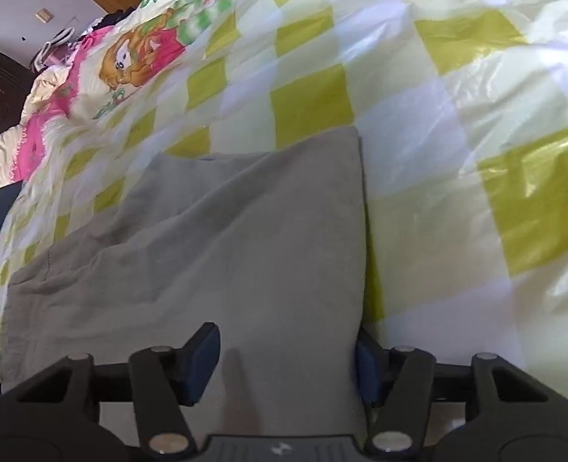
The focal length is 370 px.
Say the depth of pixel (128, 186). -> 12.9 in
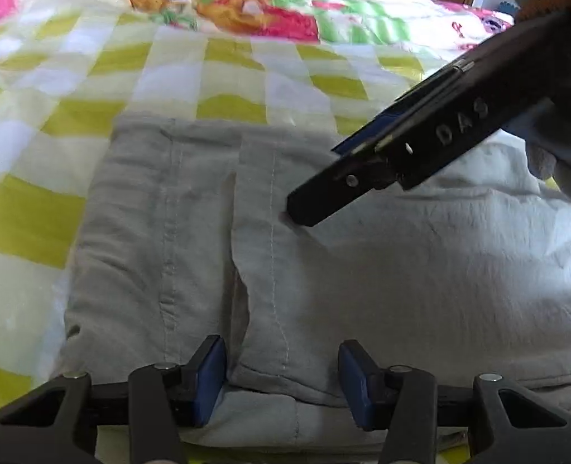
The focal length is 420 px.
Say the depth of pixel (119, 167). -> 7.9 in
